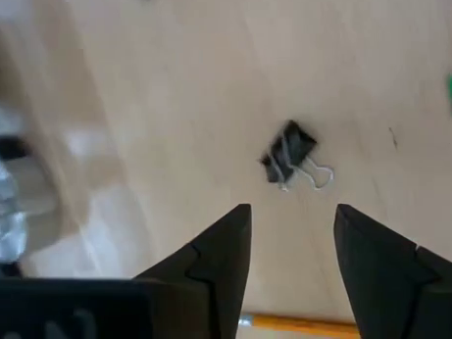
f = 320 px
Distance and direction, both horizontal and vertical, from the gripper's aim to the orange pencil near x=296, y=325? Reply in plain English. Before approaching the orange pencil near x=296, y=325, the arm must first move 1.1 centimeters right and 11.4 centimeters down.
Along the approach vector, what's the offset from the TCP to the orange pencil near x=296, y=325? Reply in plain English. The approach depth from the fingertips to the orange pencil near x=296, y=325 is about 6.3 centimeters.
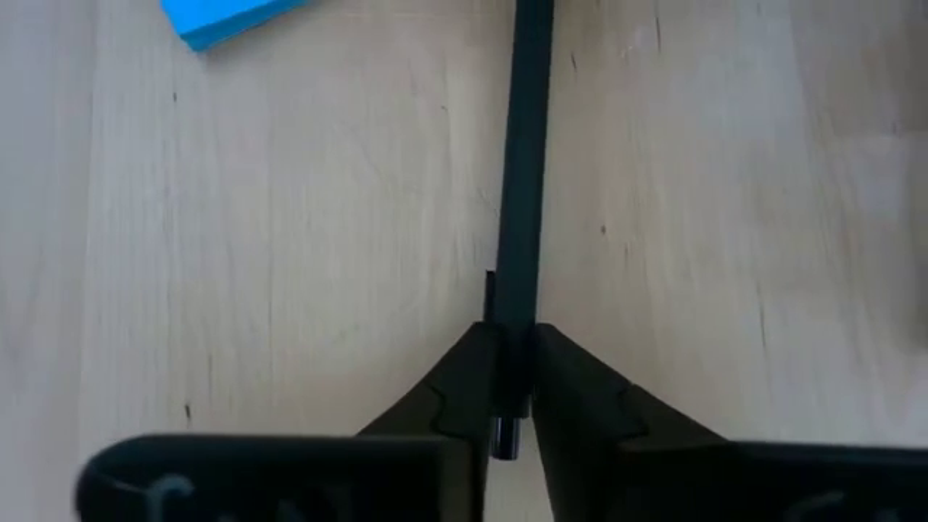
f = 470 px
Distance and direction, both horizontal and vertical, from the gripper's aim to the black pen near x=524, y=160? Reply in plain English. Before approaching the black pen near x=524, y=160, the arm must first move 0.2 centimeters right and 4.2 centimeters up.
Along the approach vector, what's the offset from the TCP to the black pen near x=524, y=160? Reply in plain English. The approach depth from the fingertips to the black pen near x=524, y=160 is about 1.0 centimeters.
